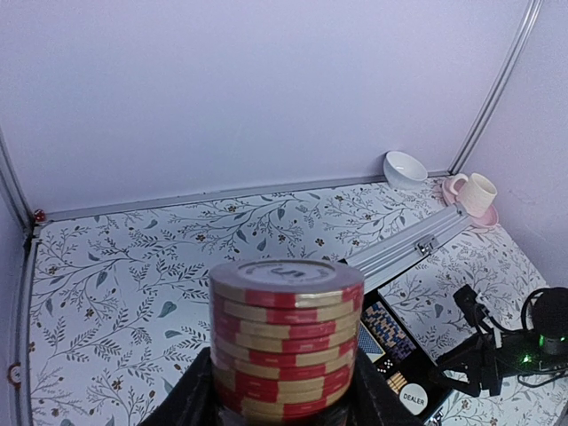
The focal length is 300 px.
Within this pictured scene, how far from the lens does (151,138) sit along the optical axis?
47.0 cm

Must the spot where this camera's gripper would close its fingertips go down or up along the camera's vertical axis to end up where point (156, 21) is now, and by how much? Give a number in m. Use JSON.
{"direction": "up", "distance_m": 0.313}

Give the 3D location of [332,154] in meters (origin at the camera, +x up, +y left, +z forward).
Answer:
(0.121, -0.115, 0.666)

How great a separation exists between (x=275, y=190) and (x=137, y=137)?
30.0cm

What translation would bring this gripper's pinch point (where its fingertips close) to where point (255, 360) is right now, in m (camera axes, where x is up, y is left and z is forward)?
(0.017, 0.006, -0.031)

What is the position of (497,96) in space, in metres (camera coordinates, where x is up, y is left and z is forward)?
(0.344, -0.660, 0.717)

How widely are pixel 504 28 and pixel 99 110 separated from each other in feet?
3.16

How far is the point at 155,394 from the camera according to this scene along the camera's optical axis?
0.30m

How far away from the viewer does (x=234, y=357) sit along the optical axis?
2.54 inches

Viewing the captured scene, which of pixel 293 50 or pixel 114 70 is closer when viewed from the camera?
pixel 114 70

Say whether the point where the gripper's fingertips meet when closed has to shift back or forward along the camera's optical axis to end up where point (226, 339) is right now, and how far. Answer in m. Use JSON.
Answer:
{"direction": "back", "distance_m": 0.028}

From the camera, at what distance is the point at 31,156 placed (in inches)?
15.14

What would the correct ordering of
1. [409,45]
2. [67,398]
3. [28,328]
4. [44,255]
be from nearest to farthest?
[67,398] → [28,328] → [44,255] → [409,45]

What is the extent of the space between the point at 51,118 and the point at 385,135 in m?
0.69

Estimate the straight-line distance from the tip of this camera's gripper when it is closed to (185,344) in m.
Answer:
0.33

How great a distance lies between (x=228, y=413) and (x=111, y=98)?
1.520 ft

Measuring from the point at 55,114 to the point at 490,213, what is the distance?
1033 mm

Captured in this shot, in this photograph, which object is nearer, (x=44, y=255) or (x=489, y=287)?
(x=44, y=255)

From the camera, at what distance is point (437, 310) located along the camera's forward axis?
481 mm

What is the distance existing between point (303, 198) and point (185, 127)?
0.930ft

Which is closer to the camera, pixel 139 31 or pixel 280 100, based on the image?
pixel 139 31

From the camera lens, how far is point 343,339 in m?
0.07

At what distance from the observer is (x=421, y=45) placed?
53.0 cm

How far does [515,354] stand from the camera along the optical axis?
10.32 inches

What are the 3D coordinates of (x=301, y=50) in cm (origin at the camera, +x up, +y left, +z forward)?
(26.6, -3.4, 46.0)

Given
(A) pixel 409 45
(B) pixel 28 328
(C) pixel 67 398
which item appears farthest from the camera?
(A) pixel 409 45

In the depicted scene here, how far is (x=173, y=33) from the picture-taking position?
36.5 cm
